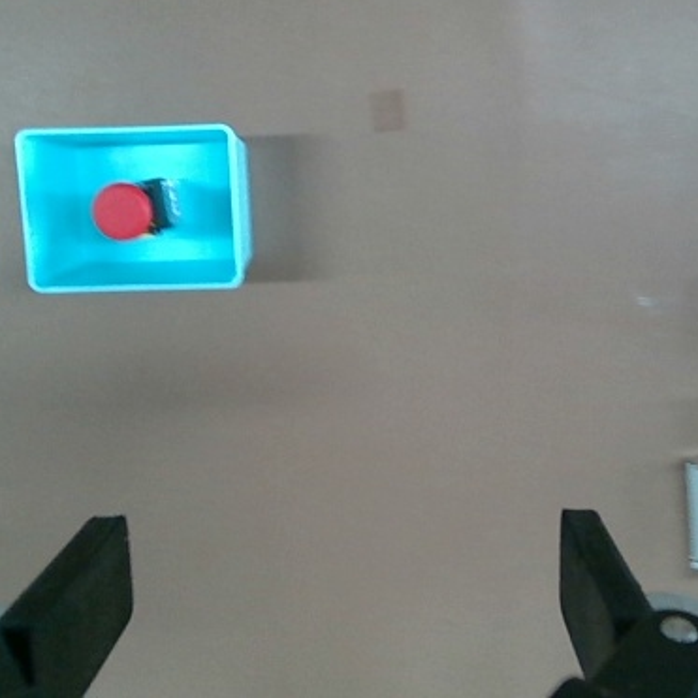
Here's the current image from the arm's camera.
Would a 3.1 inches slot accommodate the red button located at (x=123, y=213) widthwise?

Yep.

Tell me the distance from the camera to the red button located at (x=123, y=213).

19 inches.

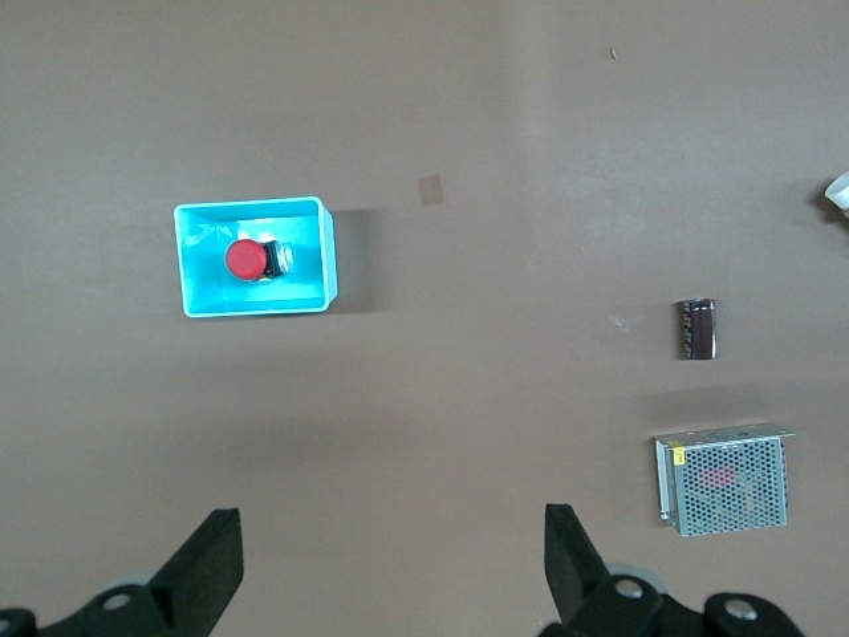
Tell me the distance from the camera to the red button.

19 inches.

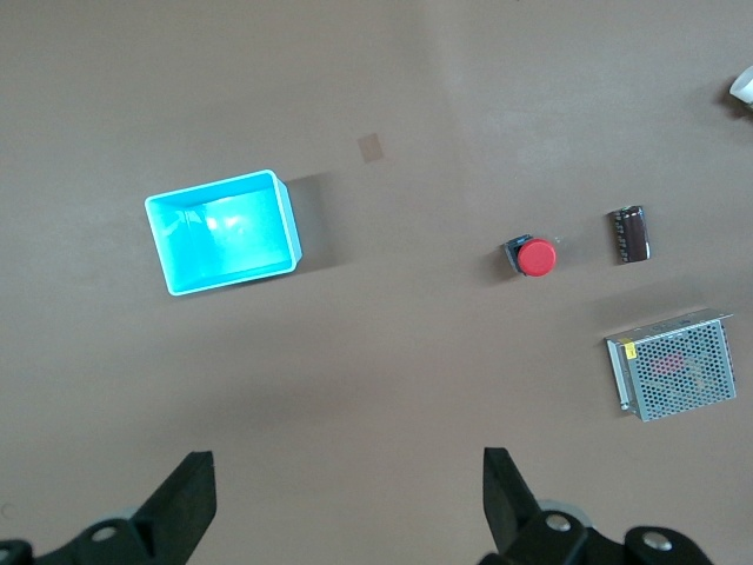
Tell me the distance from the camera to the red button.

18 inches.

